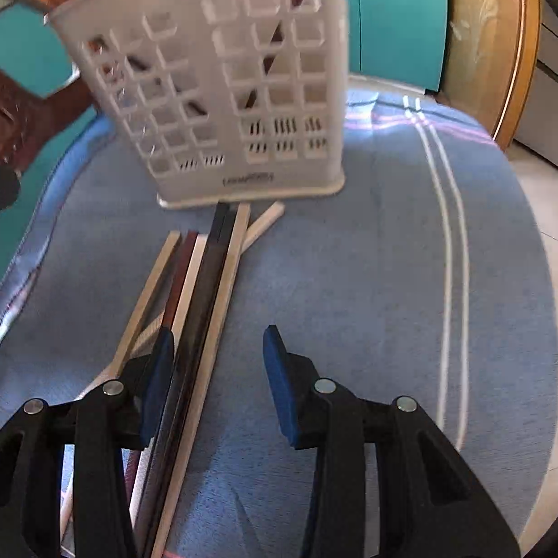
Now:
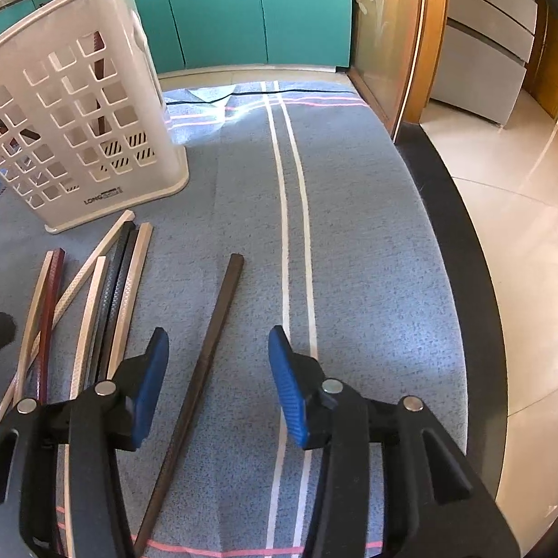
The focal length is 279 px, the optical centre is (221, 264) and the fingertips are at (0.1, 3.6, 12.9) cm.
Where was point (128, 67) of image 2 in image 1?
[336, 38]
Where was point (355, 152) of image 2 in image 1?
[502, 196]
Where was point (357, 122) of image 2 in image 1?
[496, 163]
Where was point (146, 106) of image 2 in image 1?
[337, 89]
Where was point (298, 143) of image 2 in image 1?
[454, 173]
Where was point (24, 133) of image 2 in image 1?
[177, 78]
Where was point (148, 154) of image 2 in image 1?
[319, 144]
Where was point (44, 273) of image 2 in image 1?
[167, 254]
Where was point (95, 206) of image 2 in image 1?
[232, 189]
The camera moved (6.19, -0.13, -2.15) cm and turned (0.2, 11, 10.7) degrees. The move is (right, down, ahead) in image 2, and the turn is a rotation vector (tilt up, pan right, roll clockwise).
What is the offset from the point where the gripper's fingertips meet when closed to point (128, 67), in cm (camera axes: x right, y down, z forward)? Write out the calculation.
Same point in image 1: (336, 38)
Lens distortion: too large to triangulate
Depth: about 11.2 cm
Right of the camera: about -4.8 cm
Down from the camera: about -10.3 cm
From the fingertips = (right, down, depth) - fingertips = (-4.8, -10.3, 11.2) - (0.1, 3.6, 12.9) = (-4.9, -13.9, -1.7) cm
Between the fingers? no
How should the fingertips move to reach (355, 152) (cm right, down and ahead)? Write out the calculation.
Same point in image 1: (502, 196)
Lens distortion: too large to triangulate
Depth: about 17.3 cm
Right of the camera: about 9.7 cm
Down from the camera: about -8.1 cm
From the fingertips = (right, down, depth) - fingertips = (9.7, -8.1, 17.3) - (0.1, 3.6, 12.9) = (9.6, -11.7, 4.4) cm
Between the fingers? no
